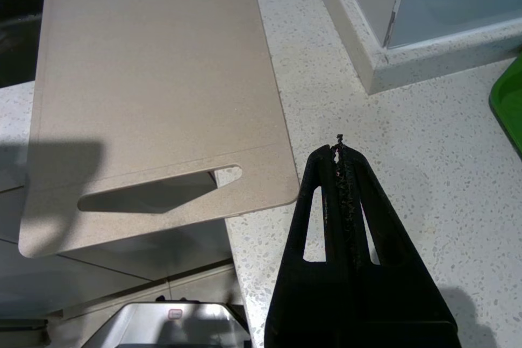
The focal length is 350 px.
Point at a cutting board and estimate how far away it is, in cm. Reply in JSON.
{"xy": [157, 109], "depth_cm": 34.5}
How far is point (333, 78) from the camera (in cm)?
36.5
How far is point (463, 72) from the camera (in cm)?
36.6
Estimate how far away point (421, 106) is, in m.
0.346
